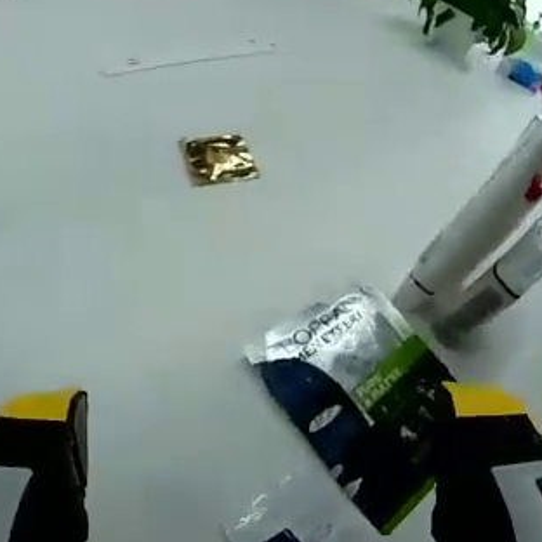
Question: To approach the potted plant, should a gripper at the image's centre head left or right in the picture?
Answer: Right.

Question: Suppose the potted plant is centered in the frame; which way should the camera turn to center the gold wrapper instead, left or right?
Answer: Left.

